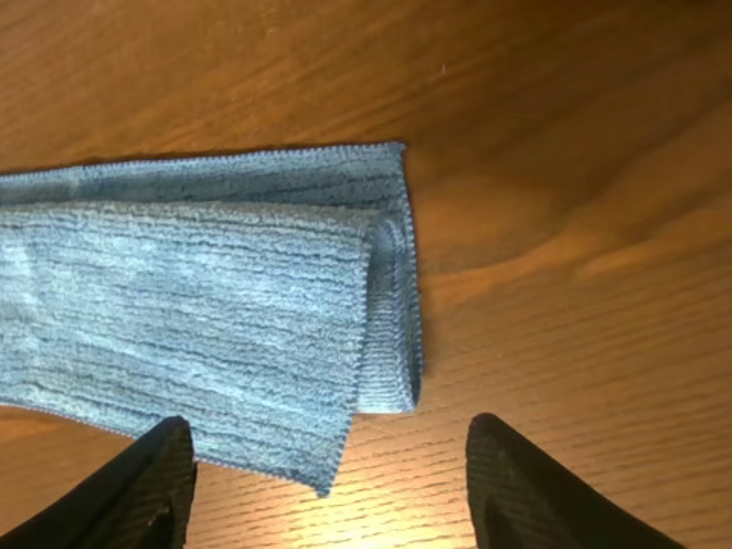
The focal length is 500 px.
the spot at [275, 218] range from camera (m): 0.170
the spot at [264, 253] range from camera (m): 0.168
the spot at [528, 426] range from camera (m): 0.185
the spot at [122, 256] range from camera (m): 0.189
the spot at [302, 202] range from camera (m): 0.198
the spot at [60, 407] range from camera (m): 0.203
